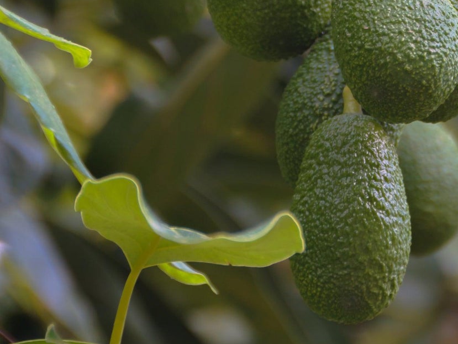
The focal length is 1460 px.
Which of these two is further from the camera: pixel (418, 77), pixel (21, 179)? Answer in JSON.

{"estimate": "pixel (21, 179)"}

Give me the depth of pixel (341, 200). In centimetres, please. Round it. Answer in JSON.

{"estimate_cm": 61}

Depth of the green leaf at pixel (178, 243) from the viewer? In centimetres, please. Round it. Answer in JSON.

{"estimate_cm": 62}

